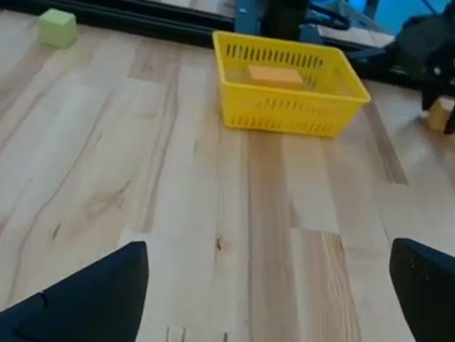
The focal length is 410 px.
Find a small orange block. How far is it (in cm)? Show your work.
Position in the image: (268, 76)
Endpoints: (250, 73), (302, 80)
Size in the image = √((302 - 250)² + (80 - 73)²) = 52 px
Actual size ≈ 5.9 cm
Distance = focal length × actual size / size in the image = 410 × 5.9 / 52 = 46.5 cm
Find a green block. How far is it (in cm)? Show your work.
Position in the image: (57, 21)
Endpoints: (39, 28), (76, 28)
Size in the image = 76 - 39 = 37 px
Actual size ≈ 4.0 cm
Distance = focal length × actual size / size in the image = 410 × 4.0 / 37 = 44.3 cm
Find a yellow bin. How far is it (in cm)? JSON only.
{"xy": [316, 110], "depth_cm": 40.5}
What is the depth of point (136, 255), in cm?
9.6
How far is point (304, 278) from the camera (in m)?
0.299
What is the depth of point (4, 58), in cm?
42.7
